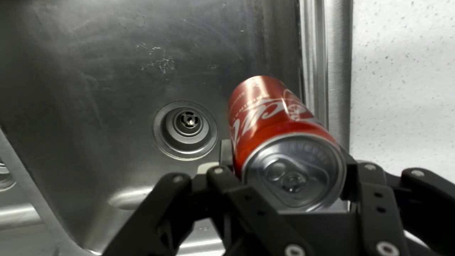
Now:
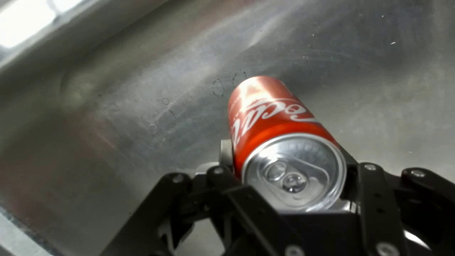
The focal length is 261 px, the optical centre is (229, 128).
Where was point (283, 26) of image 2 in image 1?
out of view
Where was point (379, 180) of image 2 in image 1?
on the gripper
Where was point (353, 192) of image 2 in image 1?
on the gripper
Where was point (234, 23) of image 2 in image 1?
out of view
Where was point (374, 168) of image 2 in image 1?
on the gripper
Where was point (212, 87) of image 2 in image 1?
[122, 10]
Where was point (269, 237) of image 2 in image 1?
on the gripper
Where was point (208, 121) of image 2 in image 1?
[114, 35]
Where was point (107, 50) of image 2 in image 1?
out of view
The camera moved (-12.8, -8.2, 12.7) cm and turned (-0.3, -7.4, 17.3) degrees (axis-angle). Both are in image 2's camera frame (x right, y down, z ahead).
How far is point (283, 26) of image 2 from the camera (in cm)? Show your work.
In image 1: out of view, so can't triangulate
Depth by eye ≈ 23.4 cm
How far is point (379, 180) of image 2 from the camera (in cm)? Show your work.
In image 1: it moves with the camera, so can't triangulate
Depth by eye ≈ 11.5 cm
